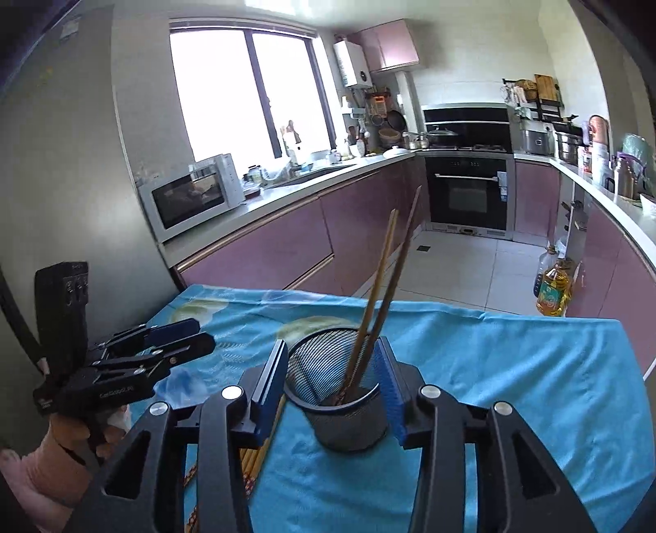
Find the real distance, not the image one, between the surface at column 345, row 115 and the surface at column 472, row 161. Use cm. 122.1
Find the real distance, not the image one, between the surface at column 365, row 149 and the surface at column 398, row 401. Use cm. 253.9
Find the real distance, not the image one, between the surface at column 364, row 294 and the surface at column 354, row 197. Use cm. 63.9
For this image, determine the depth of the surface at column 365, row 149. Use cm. 219.6
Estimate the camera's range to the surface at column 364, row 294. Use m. 1.659
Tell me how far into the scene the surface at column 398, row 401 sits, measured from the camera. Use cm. 7.7
